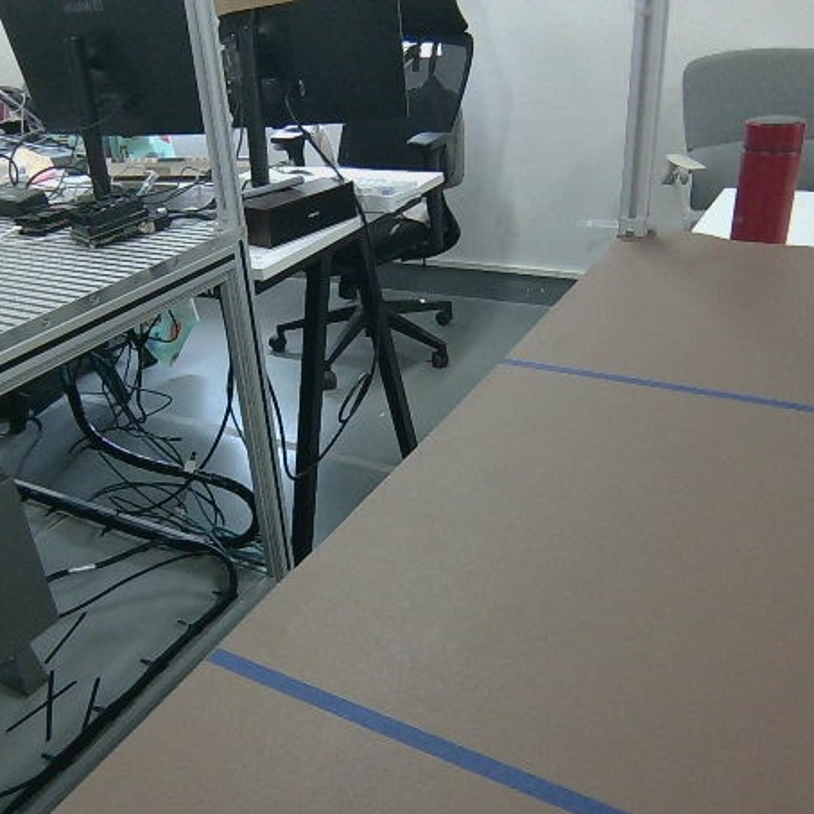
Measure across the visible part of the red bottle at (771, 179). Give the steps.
Physical span ~ 5.9 cm
Edges: (741, 175), (794, 182)
Span in the image = sqrt((794 - 741)**2 + (182 - 175)**2) = 53 px
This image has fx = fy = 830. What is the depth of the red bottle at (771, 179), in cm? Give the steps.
Distance from the camera = focal length * physical span / span in the image = 830 * 5.9 / 53 = 92.4 cm
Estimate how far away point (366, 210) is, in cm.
160.7
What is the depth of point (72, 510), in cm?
188.6
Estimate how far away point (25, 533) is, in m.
1.325
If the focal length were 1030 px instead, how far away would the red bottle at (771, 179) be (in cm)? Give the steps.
Distance from the camera = focal length * physical span / span in the image = 1030 * 5.9 / 53 = 114.7 cm
